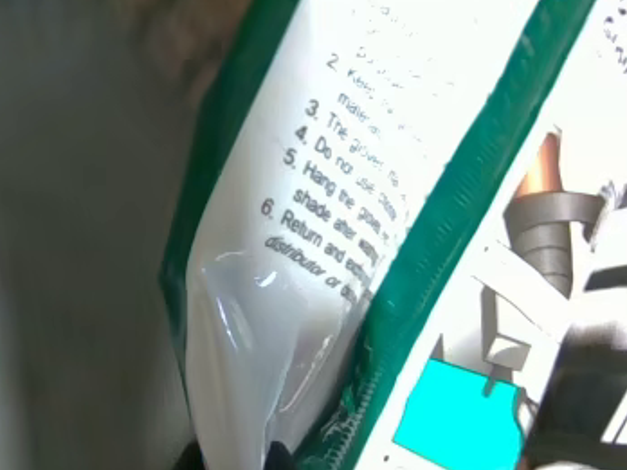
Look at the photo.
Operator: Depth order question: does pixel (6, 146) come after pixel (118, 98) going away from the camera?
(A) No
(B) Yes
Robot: A
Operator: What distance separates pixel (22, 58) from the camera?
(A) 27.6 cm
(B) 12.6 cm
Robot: A
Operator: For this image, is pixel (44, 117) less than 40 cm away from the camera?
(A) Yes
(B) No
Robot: A
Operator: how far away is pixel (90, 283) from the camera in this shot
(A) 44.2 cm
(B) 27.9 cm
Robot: B
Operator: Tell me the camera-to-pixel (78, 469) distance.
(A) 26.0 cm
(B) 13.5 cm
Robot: A
